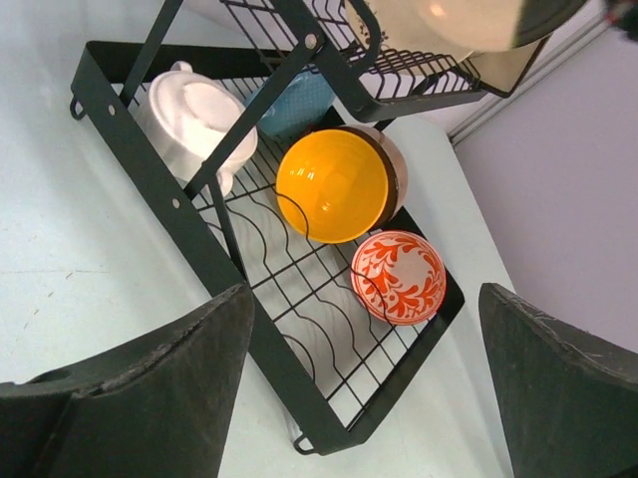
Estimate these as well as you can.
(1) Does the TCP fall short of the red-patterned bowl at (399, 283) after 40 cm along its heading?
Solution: No.
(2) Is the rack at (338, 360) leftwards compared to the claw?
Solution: Yes.
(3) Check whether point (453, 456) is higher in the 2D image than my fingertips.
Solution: No.
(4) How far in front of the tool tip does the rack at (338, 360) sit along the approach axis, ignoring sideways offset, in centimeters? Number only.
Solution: 10.1
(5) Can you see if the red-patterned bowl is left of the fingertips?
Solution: No.
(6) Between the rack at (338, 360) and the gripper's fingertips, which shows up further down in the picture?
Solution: The rack at (338, 360).
